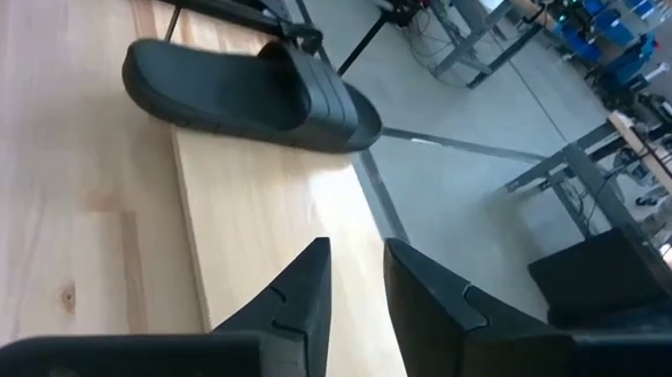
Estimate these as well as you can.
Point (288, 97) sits 0.38 m from the camera.
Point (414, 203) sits 2.08 m from the camera.
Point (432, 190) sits 2.26 m from the camera.
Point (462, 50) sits 3.10 m from the camera.
